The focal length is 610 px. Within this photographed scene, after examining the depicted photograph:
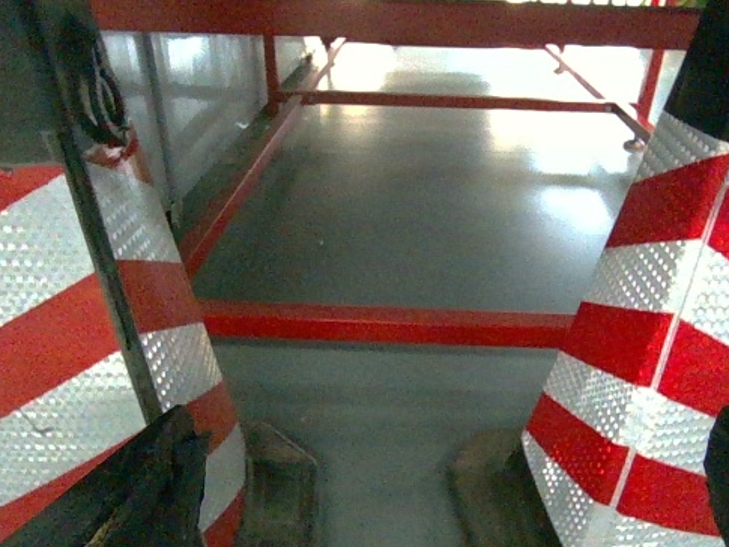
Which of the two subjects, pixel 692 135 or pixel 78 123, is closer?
pixel 78 123

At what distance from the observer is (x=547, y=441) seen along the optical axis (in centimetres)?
63.4

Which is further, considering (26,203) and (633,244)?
(633,244)

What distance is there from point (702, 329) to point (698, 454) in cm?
12.6

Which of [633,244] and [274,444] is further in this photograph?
[274,444]

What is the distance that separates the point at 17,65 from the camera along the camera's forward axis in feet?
1.153

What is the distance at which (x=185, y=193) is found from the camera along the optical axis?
1365 mm

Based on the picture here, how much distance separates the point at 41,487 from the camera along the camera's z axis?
1.482 feet

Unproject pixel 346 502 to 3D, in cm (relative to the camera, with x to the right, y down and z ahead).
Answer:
(-2.2, 28.5, 74.7)

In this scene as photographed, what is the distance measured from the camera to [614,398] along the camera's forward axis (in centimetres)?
52.0

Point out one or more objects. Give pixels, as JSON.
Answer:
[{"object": "glossy floor", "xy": [406, 83]}]

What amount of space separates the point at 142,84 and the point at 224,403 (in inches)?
30.32

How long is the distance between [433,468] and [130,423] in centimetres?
46.2

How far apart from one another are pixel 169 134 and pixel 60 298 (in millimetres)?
939

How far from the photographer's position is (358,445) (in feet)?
2.733

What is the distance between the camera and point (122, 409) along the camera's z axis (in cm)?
43.9

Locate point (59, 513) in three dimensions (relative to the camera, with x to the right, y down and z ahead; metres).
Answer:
(-0.042, 0.034, 0.086)

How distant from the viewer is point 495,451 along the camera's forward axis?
2.612ft
